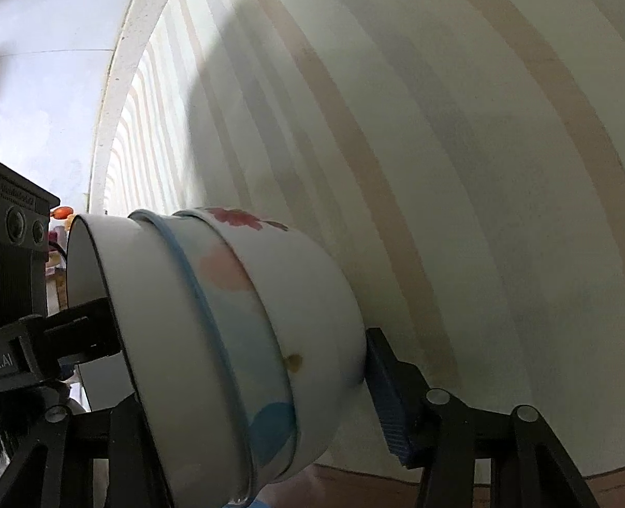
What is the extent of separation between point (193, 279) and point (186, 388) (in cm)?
2.6

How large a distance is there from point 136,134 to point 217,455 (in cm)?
41.0

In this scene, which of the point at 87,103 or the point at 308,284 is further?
the point at 87,103

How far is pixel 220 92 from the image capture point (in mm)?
186

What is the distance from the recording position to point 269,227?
103 mm

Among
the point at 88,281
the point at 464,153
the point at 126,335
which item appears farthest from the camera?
the point at 88,281

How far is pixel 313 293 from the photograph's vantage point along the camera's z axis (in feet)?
0.304

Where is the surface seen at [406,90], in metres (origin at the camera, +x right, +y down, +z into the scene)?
(0.034, -0.058, 0.100)

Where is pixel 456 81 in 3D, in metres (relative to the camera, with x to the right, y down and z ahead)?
(0.048, -0.056, 0.086)

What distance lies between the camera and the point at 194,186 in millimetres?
229

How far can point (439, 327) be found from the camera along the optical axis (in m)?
0.106

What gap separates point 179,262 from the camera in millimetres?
75

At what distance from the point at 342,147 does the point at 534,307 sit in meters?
0.093

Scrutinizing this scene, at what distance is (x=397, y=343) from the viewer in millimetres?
120

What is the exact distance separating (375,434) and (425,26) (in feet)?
0.553

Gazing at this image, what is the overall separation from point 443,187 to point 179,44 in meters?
0.268

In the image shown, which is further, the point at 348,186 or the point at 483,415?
the point at 348,186

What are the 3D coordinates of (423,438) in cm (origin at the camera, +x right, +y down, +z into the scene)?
(2.9, 4.6, 6.8)

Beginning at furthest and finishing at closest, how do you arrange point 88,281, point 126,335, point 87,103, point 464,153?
point 87,103 > point 88,281 > point 464,153 > point 126,335

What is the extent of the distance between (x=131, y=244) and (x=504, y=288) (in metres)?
0.107

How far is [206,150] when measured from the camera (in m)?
0.209

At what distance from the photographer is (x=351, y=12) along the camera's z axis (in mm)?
107

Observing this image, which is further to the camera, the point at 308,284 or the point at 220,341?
the point at 308,284
